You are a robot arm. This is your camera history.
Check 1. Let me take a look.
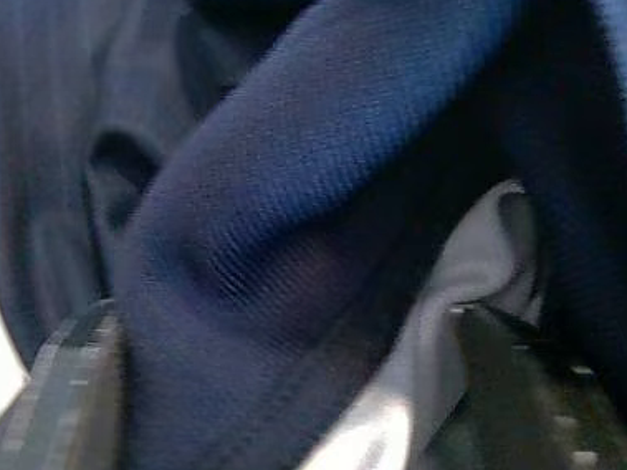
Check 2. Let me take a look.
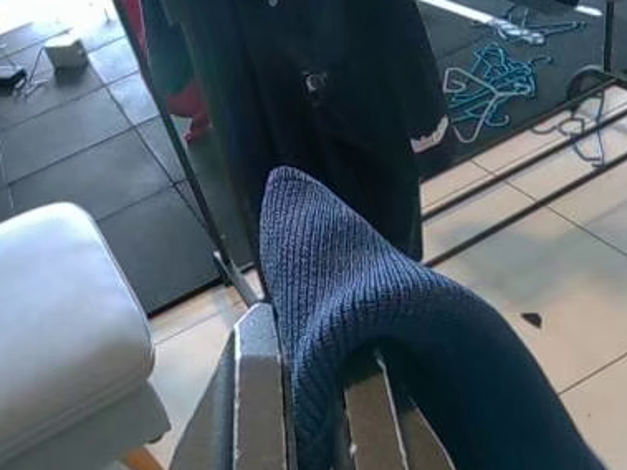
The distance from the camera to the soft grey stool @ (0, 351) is 87.2 centimeters.
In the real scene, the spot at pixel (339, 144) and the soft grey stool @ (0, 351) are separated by 53.2 centimeters, point to point.
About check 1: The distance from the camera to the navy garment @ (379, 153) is 8.7 centimeters.
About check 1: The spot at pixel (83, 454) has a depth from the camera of 7.1 centimeters.
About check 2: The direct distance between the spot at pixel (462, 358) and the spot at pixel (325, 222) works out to 3.0 centimeters.
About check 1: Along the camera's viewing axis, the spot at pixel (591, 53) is 7.7 centimeters out.
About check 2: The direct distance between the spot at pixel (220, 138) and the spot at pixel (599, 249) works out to 80.0 centimeters.
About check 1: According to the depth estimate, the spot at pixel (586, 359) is 8.6 centimeters from the camera.
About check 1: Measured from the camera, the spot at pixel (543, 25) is 8.1 centimeters away.
